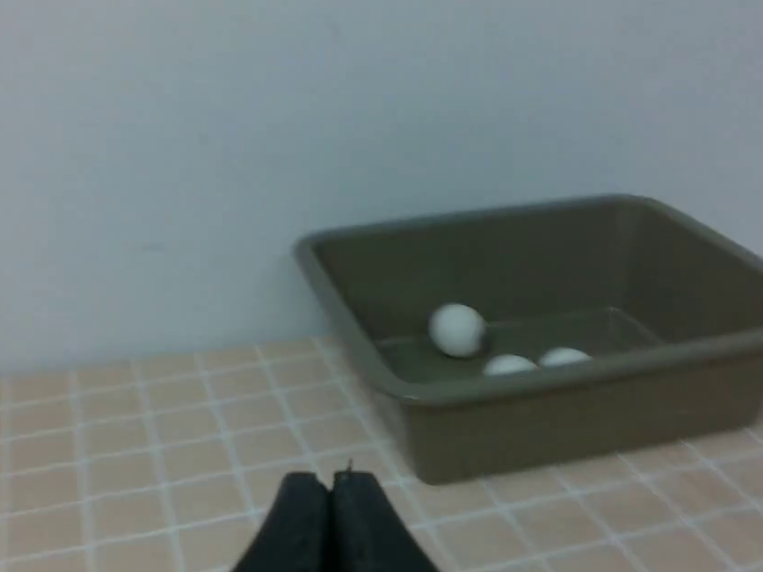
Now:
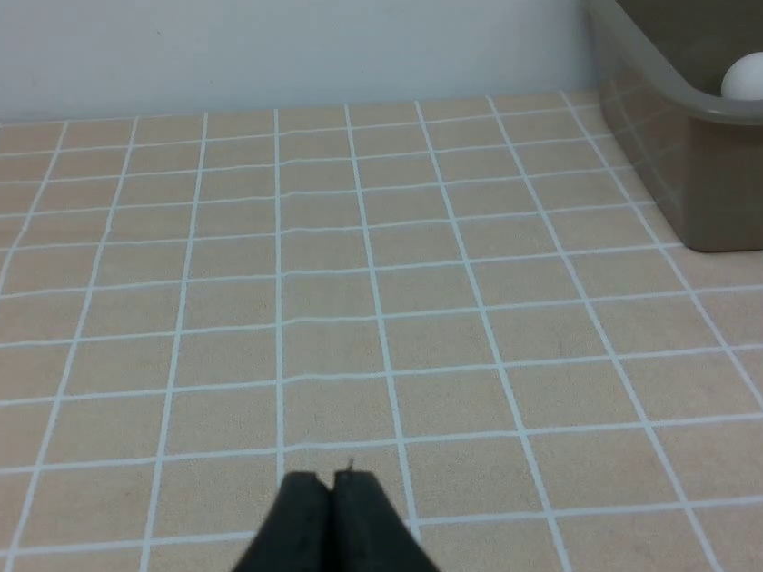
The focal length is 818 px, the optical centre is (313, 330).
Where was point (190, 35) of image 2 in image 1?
out of view
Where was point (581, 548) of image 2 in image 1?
out of view
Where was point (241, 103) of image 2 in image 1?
[41, 364]
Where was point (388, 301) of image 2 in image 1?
[186, 560]
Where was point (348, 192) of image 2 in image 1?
[145, 450]
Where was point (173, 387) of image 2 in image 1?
out of view
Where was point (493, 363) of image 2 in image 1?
out of view
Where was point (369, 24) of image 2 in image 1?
[152, 296]
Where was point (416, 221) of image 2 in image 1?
[206, 475]
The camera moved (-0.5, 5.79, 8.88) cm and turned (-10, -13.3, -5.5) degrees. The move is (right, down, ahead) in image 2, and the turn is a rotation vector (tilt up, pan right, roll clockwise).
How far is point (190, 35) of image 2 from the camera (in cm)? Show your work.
Match in image 1: out of view, so can't triangulate
Depth by eye ≈ 54.3 cm
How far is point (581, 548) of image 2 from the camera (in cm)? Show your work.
Match in image 1: out of view, so can't triangulate
Depth by eye ≈ 28.0 cm
